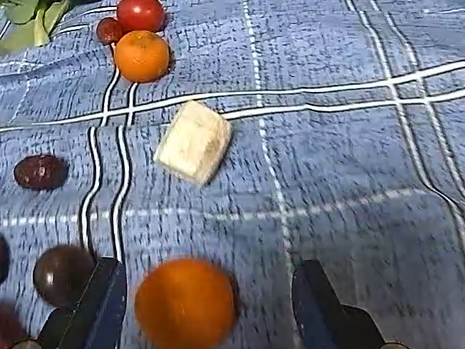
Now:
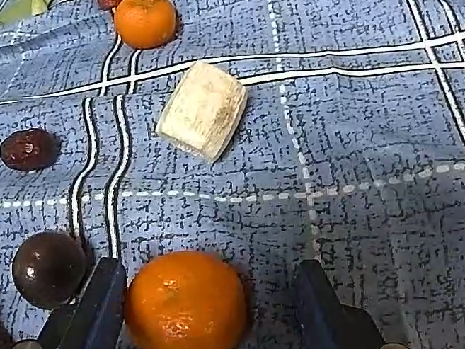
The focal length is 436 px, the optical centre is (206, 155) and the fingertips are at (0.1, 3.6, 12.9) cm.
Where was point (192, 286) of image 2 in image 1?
[186, 288]
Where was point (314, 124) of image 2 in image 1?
[287, 155]
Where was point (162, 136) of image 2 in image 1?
[158, 163]
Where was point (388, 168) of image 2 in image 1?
[348, 193]
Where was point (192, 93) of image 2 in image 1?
[185, 128]
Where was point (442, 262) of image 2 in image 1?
[392, 270]
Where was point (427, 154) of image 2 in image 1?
[380, 182]
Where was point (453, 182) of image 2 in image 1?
[401, 205]
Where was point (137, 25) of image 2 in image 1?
[135, 62]
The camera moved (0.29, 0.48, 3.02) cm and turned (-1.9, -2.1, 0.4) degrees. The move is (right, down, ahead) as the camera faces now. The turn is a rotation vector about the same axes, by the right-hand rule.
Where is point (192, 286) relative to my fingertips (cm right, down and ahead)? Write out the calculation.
In image 1: (186, 288)
Lens distortion: small
Corrected for the turn = (186, 288) rotated by (1.9, 2.1, -0.4) degrees = (203, 272)
Parallax in y = 272 - 286 = -14 px
Pixels from centre = 272 - 155 = 117 px
Depth = (focal length * move down - pixels from centre * move ahead) / parallax = (436 * 0.48 - 117 * 3.02) / (-14) = (209.28 - 353.34) / (-14) = -144.06 / (-14) = 10.3 cm
Right of the camera = (x - centre x) * depth / focal length = (192 - 206) * 10.3 / 436 = -0.3 cm
Down from the camera = (y - centre y) * depth / focal length = (286 - 155) * 10.3 / 436 = 3.1 cm
Offset = (right, down, depth) - fingertips = (-0.3, 3.1, 10.3) - (0.1, 3.6, 12.9) = (-0.4, -0.5, -2.6) cm
Would closing now pinch that exact spot? maybe
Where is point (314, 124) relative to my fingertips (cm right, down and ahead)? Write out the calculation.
In image 1: (287, 155)
Lens distortion: small
Corrected for the turn = (287, 155) rotated by (1.9, 2.1, -0.4) degrees = (304, 140)
Parallax in y = 140 - 124 = 16 px
Pixels from centre = 140 - 155 = -15 px
Depth = (focal length * move down - pixels from centre * move ahead) / parallax = (436 * 0.48 - (-15) * 3.02) / 16 = (209.28 - (-45.3)) / 16 = 254.58 / 16 = 15.9 cm
Right of the camera = (x - centre x) * depth / focal length = (314 - 206) * 15.9 / 436 = 3.9 cm
Down from the camera = (y - centre y) * depth / focal length = (124 - 155) * 15.9 / 436 = -1.1 cm
Offset = (right, down, depth) - fingertips = (3.9, -1.1, 15.9) - (0.1, 3.6, 12.9) = (3.8, -4.7, 3.0) cm
Would closing now pinch that exact spot? no
